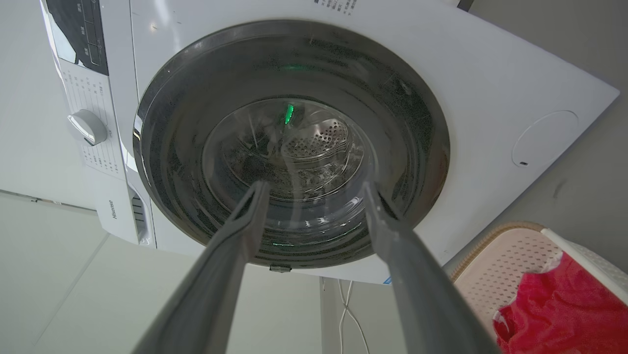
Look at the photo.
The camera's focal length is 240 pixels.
Input: am i right that the surface at [259, 337] is further from camera than the surface at [228, 107]
Reply YES or NO.
Output: YES
Input: Camera distance of the surface at [113, 22]? No need to be exact.
Output: ~29 cm
Input: Can you tell how far the surface at [412, 130] is from the camera? No need to be exact.
Output: ~35 cm
Input: what is distance of the surface at [382, 21] to the camera
No need to be exact.
Output: ~30 cm
